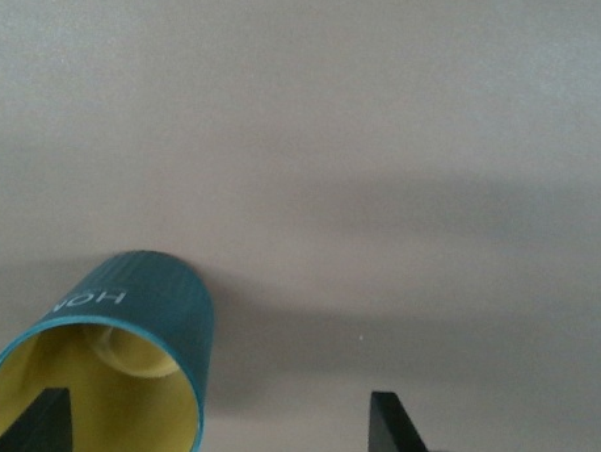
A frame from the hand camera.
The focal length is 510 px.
Q1. I'm aiming for the cup at x=143, y=389: left or right from here?
A1. left

Q2. how far forward must the claw go to be level with the cup at x=143, y=389
(in millimetres) Number only.
A2. 108

